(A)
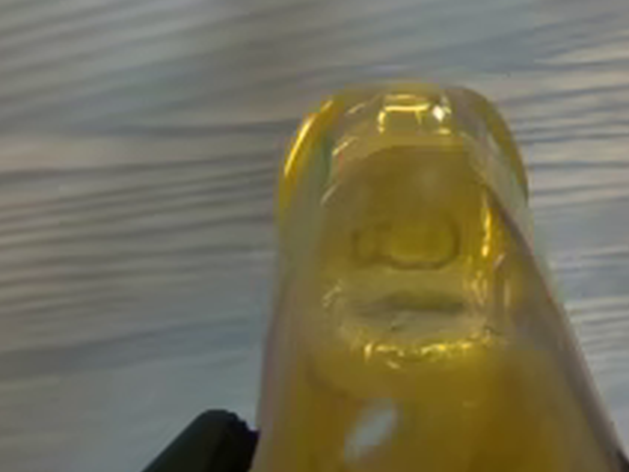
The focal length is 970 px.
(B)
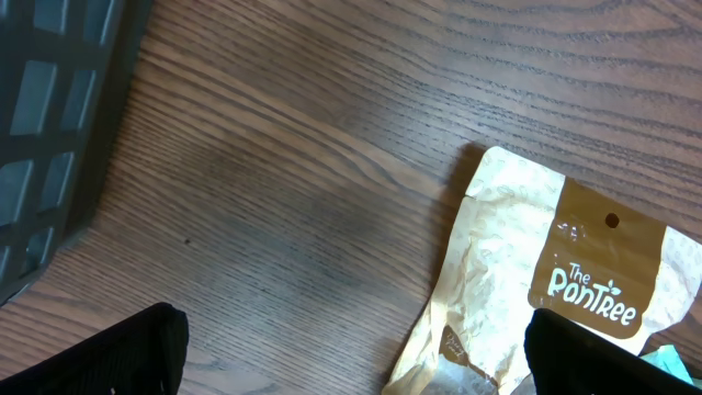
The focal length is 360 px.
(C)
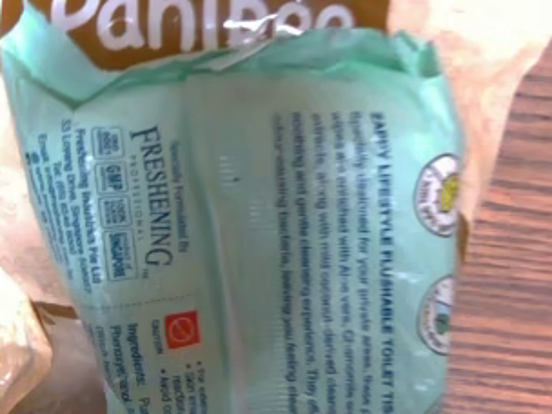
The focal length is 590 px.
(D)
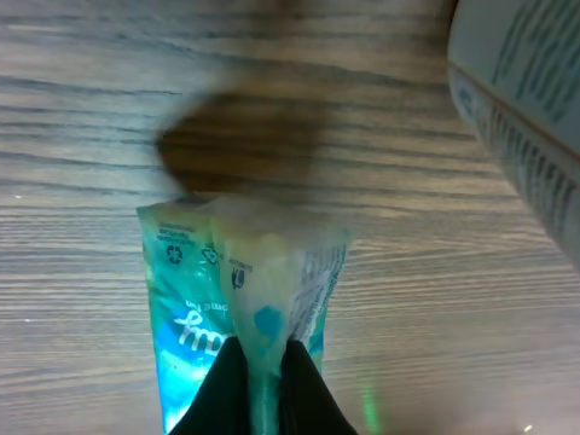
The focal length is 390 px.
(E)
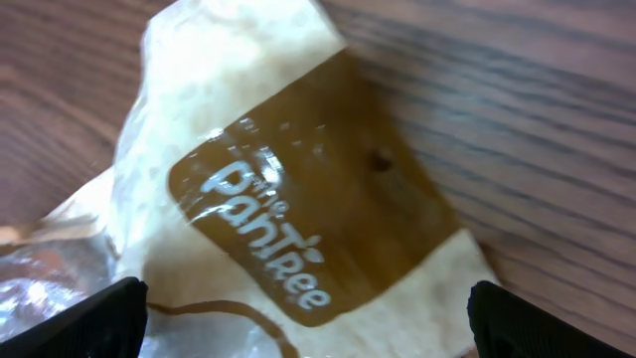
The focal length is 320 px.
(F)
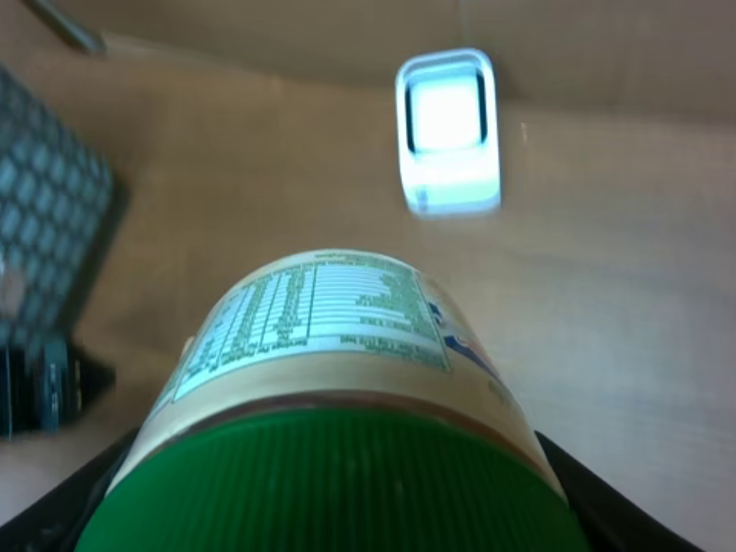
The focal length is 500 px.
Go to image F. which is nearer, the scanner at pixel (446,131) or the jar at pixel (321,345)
The jar
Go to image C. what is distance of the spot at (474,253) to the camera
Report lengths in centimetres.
14.7cm
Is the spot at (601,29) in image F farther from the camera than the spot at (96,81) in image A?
Yes
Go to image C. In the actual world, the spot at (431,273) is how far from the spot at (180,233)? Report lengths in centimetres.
3.6cm
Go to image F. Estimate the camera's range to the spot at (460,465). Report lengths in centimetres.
5.8cm
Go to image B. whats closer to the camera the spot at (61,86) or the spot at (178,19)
The spot at (61,86)
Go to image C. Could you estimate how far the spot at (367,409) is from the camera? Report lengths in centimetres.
8.5cm
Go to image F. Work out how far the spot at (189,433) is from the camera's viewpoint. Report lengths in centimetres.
6.3cm
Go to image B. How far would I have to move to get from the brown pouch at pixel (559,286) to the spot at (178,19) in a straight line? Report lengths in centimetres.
23.9cm
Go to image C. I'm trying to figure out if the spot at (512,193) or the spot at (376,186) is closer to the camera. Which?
The spot at (376,186)
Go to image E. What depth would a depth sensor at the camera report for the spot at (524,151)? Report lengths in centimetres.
10.9cm
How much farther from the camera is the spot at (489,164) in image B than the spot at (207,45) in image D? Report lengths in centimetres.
9.0cm
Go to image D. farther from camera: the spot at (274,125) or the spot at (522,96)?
The spot at (274,125)
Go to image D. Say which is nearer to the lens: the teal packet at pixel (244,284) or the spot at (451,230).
The teal packet at pixel (244,284)
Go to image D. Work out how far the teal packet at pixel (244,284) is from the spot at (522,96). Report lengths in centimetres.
6.0cm
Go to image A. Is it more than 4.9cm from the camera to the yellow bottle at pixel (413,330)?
Yes
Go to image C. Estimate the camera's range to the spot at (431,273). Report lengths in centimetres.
8.5cm
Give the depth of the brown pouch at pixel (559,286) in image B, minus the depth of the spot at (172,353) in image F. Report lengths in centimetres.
-36.6cm
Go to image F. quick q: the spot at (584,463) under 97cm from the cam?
Yes
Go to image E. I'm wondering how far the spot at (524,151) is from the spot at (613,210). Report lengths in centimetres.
3.4cm
